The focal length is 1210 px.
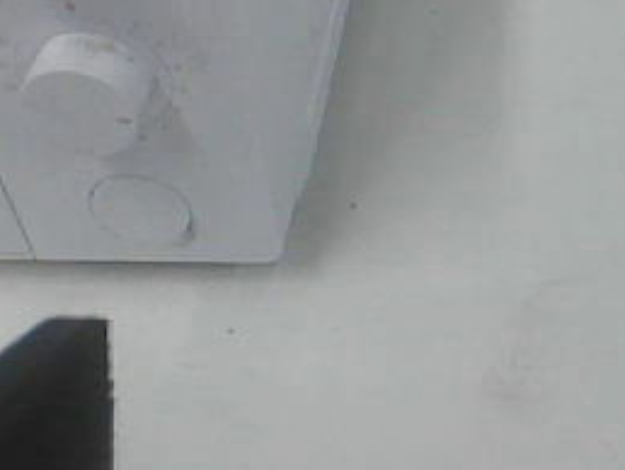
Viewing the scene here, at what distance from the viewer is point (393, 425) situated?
1.367 feet

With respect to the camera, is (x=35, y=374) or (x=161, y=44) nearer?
(x=35, y=374)

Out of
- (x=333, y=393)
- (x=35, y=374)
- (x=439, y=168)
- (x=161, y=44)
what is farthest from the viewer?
(x=439, y=168)

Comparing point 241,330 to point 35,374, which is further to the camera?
point 241,330

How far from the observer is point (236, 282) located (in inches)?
18.40

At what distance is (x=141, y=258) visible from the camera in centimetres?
45.4

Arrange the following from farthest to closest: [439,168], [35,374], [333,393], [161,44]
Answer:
1. [439,168]
2. [333,393]
3. [161,44]
4. [35,374]

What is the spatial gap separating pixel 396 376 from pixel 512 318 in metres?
0.05

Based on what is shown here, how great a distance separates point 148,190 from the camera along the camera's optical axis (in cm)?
42.5

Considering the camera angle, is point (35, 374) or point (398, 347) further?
point (398, 347)

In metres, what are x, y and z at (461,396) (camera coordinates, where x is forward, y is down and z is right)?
(0.420, 0.055, 0.051)

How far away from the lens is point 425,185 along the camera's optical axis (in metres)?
0.49

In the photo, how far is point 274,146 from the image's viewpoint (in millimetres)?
424

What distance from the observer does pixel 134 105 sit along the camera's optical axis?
374mm

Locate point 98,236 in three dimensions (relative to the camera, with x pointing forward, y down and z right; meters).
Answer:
(0.448, 0.000, -0.075)

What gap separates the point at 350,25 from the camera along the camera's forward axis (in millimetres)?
560

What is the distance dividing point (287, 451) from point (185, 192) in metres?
0.09

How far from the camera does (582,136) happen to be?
0.49 meters

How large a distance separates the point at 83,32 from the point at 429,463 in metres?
0.18

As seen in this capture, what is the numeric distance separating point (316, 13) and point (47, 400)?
38.3 cm

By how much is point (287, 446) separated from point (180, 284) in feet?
0.28

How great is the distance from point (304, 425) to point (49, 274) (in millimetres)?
124

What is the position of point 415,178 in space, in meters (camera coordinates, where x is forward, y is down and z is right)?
(0.489, -0.023, 0.041)
